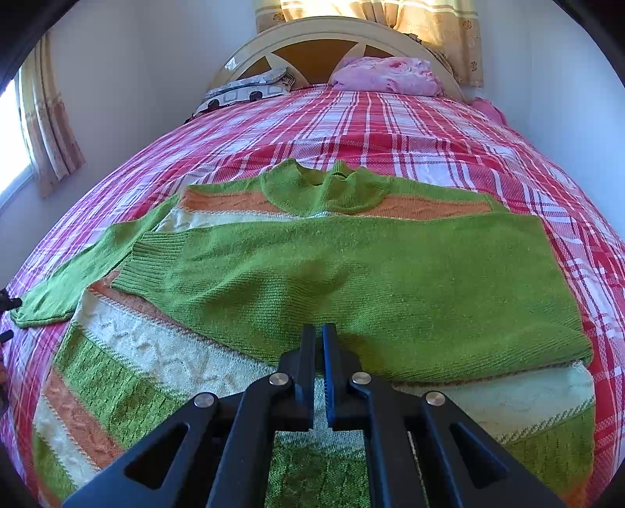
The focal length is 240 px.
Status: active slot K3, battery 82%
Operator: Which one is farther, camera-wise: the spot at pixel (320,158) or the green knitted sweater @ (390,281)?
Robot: the spot at pixel (320,158)
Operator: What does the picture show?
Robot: A gripper points toward a green, white and orange knitted sweater laid on a bed with a pink and white plaid cover, with pillows and a curved headboard behind it.
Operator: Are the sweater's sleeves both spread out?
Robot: No, one sleeve is folded across the body while the other extends out to the left.
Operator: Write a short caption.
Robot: A striped sweater lies on a plaid bed in front of a robot gripper.
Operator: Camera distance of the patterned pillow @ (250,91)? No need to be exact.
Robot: roughly 1067 mm
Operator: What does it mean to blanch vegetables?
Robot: Boil briefly, then cool in ice water
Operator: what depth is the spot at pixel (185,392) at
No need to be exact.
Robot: roughly 97 mm
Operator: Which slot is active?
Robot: The active slot is K3.
